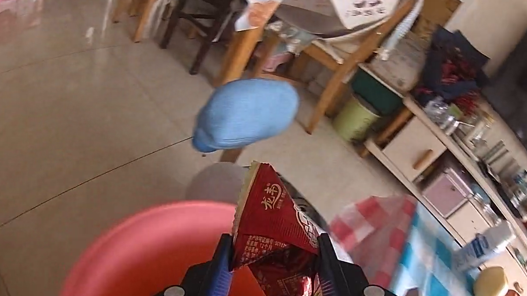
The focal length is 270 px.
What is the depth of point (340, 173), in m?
1.328
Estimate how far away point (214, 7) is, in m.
1.138
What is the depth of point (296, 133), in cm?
137.1
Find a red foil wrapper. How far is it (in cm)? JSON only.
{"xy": [275, 239], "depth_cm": 10.9}
